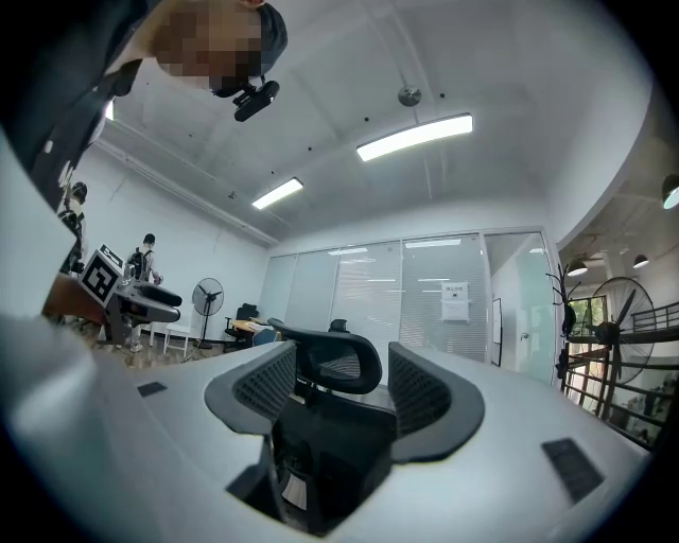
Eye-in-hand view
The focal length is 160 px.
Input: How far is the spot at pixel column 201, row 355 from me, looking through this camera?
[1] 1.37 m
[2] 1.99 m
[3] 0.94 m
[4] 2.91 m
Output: 2
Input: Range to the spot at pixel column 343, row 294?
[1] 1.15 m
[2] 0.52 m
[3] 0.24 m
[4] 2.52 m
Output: 4
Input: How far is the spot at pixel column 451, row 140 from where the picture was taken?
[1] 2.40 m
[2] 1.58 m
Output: 2
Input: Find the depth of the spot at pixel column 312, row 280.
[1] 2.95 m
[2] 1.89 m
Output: 1
